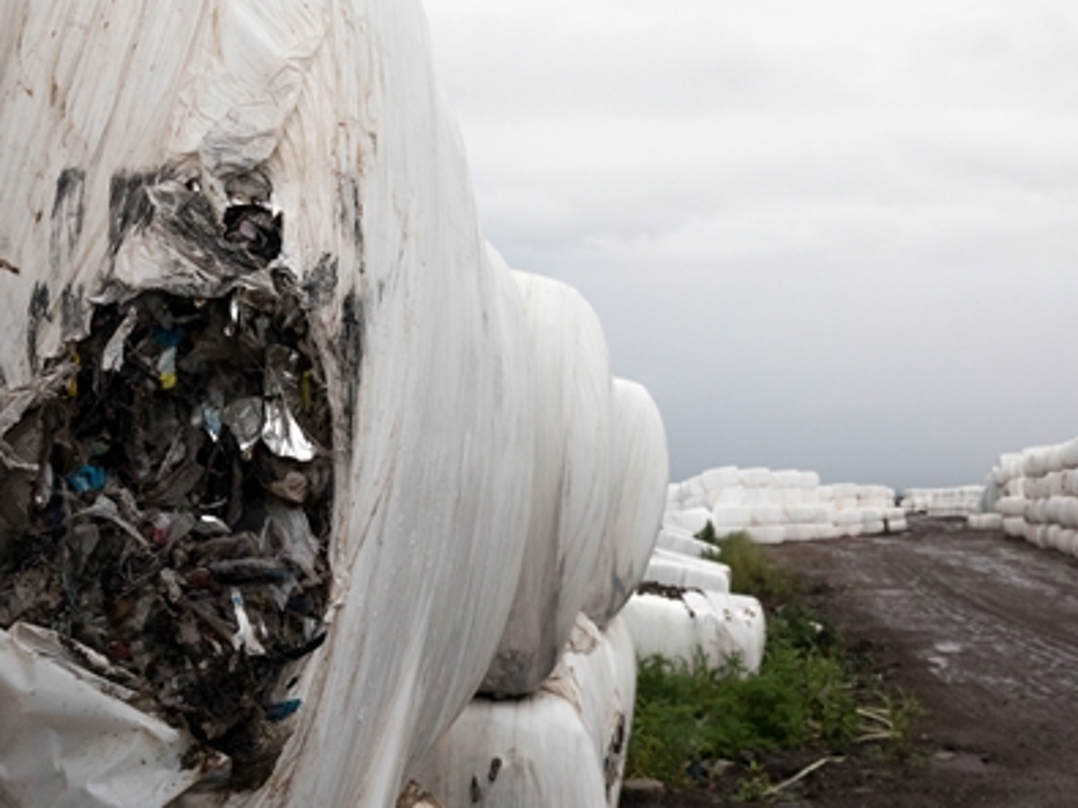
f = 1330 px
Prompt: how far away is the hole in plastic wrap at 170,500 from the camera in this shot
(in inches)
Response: 55.9in

